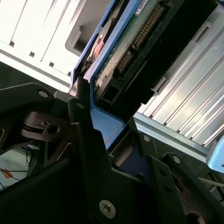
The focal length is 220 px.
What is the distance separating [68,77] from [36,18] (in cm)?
12.0

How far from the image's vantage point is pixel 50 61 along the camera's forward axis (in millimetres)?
411

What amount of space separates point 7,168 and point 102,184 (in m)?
1.543

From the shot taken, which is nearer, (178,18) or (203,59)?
(178,18)

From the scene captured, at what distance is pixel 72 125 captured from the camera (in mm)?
99

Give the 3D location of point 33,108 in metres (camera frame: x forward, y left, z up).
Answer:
(0.098, 0.036, 0.002)

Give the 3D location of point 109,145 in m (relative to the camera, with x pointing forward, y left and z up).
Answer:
(0.142, 0.002, -0.022)

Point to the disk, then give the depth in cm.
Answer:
(130, 39), 12.7 cm

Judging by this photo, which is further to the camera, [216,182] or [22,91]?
[216,182]

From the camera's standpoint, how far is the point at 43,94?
10.6 cm

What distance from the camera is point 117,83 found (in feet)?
0.436

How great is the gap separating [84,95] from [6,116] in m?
0.056

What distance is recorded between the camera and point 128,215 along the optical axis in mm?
74

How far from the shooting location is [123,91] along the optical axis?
13.5 centimetres

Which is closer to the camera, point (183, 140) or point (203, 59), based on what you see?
point (203, 59)

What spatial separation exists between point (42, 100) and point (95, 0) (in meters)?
0.314

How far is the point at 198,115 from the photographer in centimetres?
50.7

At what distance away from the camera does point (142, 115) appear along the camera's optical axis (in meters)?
0.491
